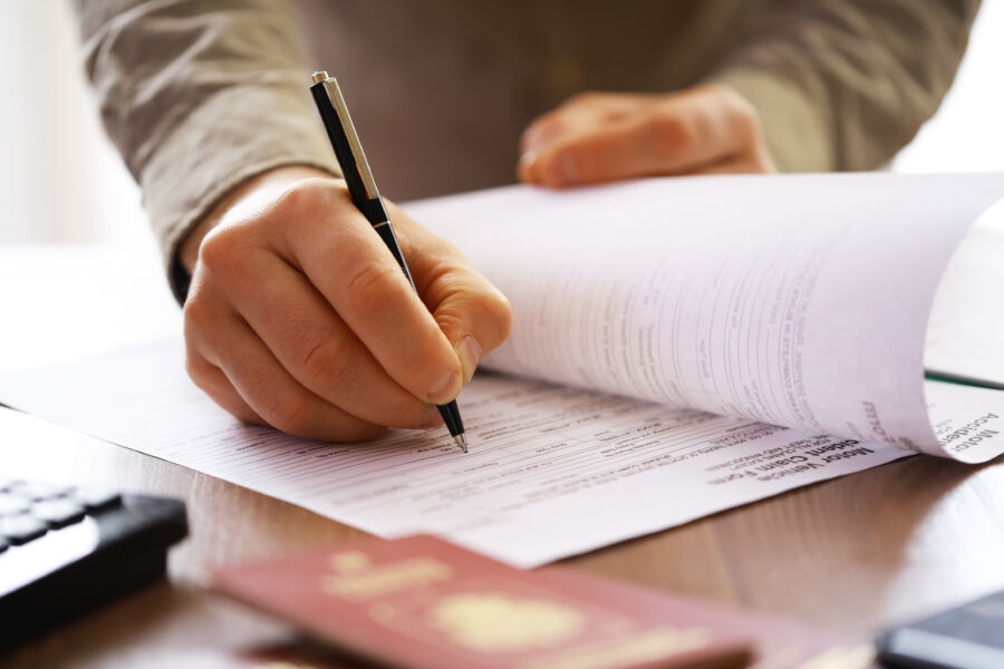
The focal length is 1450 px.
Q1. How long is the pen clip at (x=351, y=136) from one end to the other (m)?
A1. about 0.041 m

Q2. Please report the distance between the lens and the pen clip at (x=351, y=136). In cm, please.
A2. about 44.3 cm

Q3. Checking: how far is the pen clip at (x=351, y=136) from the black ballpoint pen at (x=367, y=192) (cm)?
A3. about 1.8 cm

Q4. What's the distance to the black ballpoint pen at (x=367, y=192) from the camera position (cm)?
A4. about 44.2 cm

